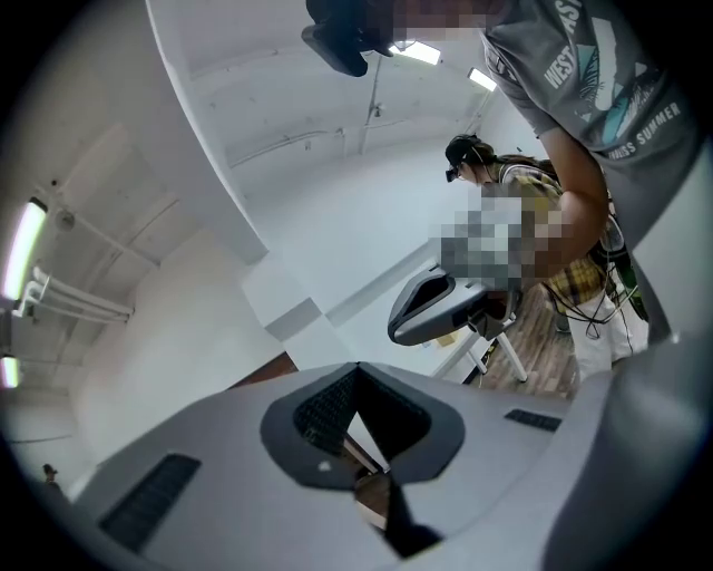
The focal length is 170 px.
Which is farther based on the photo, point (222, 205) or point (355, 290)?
point (355, 290)

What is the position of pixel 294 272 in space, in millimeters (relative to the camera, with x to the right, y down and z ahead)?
(-546, -96, 1406)

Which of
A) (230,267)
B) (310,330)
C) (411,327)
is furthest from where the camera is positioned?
(230,267)

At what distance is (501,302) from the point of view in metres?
0.153

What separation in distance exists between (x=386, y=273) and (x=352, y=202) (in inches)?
34.62

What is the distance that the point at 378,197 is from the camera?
1.797 metres

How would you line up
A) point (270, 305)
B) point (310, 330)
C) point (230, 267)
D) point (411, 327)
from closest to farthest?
point (411, 327) → point (270, 305) → point (310, 330) → point (230, 267)

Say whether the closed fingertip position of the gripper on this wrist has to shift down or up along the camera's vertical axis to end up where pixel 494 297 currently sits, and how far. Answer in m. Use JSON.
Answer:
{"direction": "up", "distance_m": 0.038}

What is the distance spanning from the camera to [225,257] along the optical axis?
1.406 metres

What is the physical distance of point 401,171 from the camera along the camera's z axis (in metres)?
2.029

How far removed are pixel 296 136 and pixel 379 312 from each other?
2.017m

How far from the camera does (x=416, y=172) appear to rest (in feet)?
6.805

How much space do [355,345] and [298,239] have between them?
1092mm

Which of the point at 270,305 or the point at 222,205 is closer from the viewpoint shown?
the point at 222,205

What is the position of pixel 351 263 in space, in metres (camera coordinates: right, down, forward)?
(-0.055, -0.179, 1.496)

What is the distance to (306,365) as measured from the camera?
1.167m

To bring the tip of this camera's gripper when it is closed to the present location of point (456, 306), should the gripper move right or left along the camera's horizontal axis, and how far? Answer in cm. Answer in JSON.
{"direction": "right", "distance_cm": 8.7}

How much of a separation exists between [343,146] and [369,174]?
0.511 meters

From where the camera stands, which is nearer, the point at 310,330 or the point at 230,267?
the point at 310,330

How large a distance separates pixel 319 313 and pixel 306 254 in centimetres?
55.3

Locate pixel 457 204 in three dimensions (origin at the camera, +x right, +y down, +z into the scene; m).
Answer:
(1.367, -1.086, 1.987)

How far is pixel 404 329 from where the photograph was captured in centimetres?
15.7

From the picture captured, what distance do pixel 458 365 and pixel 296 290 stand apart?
5.571ft

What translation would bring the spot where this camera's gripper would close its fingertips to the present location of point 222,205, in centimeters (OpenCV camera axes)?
(-72.2, -46.5, 59.0)

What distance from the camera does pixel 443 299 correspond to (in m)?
0.161

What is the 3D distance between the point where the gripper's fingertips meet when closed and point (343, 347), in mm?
1214

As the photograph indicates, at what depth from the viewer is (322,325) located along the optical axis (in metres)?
1.276
